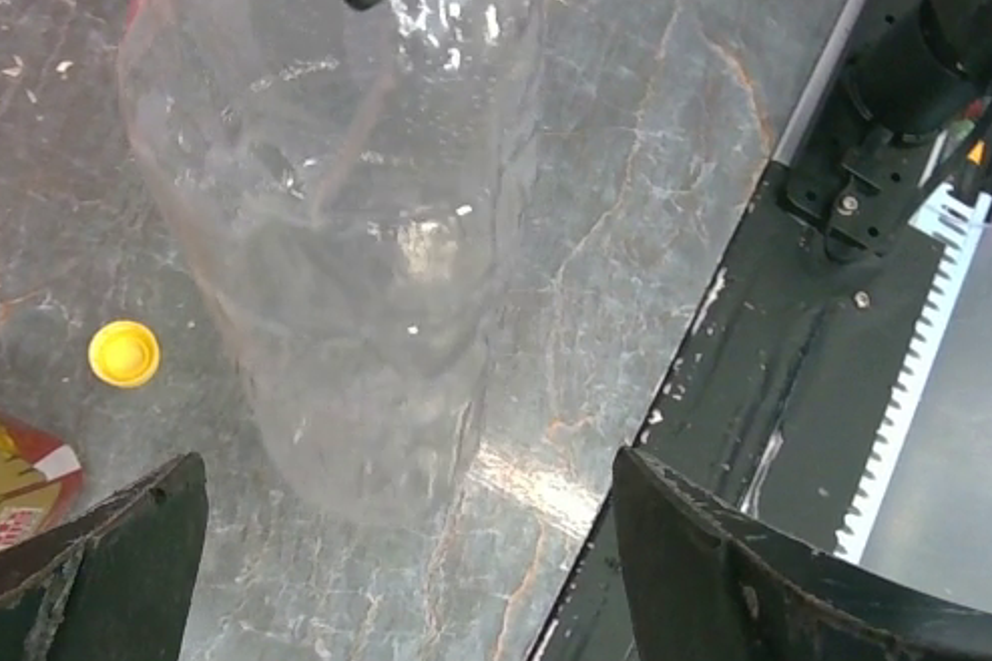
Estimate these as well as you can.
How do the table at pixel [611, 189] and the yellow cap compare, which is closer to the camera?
yellow cap
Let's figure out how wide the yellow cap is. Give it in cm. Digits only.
3.2
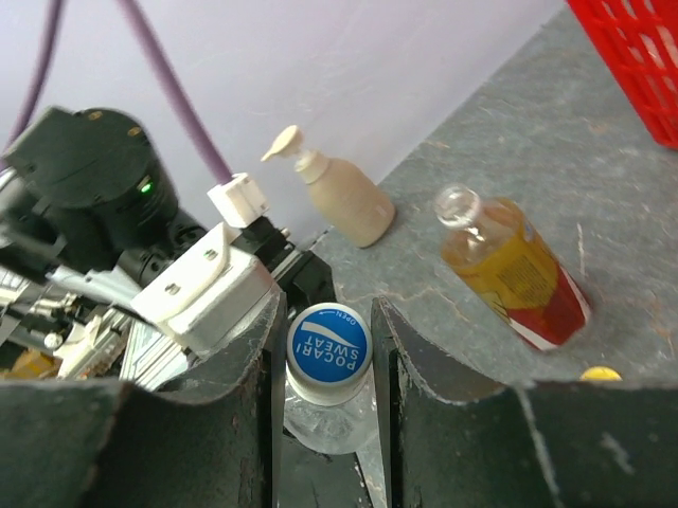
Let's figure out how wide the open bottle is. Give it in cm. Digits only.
6.3
